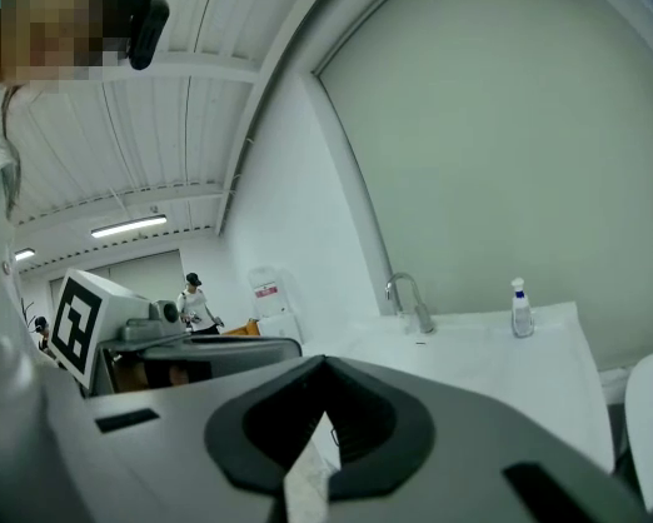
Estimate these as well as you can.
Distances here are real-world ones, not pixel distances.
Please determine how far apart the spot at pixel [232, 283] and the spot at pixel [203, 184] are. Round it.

The distance is about 2.2 m.

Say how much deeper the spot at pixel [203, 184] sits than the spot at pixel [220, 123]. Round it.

The spot at pixel [203, 184] is 0.9 m farther back.

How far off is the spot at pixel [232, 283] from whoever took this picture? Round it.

About 3.9 m.

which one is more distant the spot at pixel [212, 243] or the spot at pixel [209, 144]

I think the spot at pixel [212, 243].

